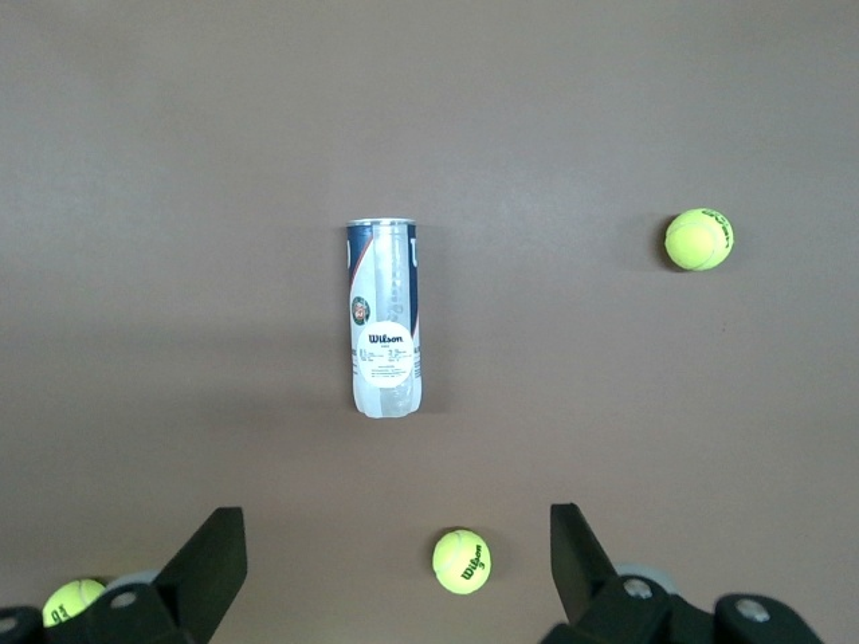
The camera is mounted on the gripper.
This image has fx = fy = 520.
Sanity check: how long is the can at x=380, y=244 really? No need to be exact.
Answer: 205 mm
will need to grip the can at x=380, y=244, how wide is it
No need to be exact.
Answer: 70 mm
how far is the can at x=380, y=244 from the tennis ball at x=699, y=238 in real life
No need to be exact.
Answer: 331 mm
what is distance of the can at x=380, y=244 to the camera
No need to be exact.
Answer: 525 mm
